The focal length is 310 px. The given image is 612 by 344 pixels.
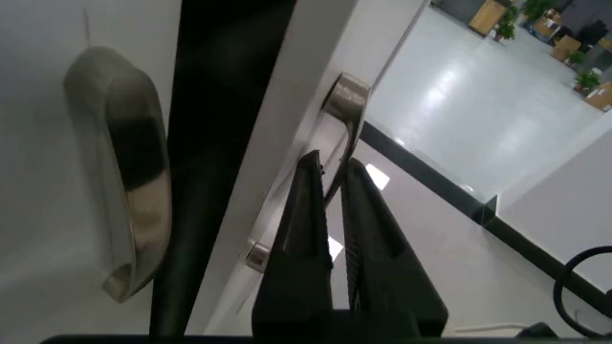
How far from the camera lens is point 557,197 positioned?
1.058 metres

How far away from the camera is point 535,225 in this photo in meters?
1.118

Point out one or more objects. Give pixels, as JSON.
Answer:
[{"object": "rigid handle", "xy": [346, 97]}]

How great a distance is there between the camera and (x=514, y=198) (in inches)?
46.03

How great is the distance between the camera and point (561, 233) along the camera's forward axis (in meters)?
1.086

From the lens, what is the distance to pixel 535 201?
1.105 meters

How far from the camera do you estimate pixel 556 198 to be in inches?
41.77

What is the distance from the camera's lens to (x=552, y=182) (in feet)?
3.483

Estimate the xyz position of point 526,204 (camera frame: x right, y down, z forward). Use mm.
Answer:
(800, 105, 1129)

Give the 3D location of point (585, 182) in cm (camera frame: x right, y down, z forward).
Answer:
(89.8, 2.2, 99.7)

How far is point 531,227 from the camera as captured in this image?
1.129 metres
